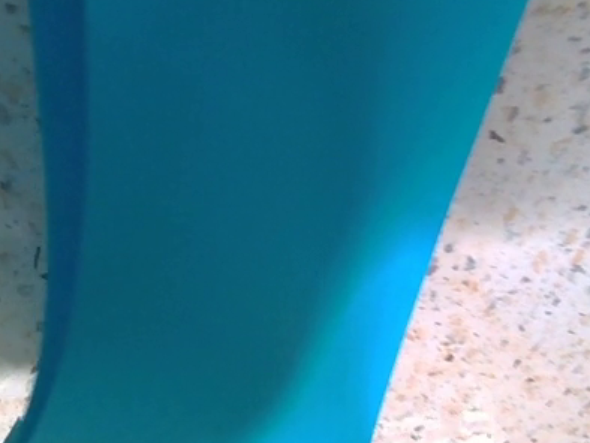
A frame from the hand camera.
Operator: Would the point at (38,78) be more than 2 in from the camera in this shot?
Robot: Yes.
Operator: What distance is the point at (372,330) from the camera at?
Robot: 5.0 in.
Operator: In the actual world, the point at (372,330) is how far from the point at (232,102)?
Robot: 2.3 in.
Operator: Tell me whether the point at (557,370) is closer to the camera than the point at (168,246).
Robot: No.
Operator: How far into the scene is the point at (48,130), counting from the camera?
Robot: 3.6 in.
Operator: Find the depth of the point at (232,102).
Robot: 3.8 in.
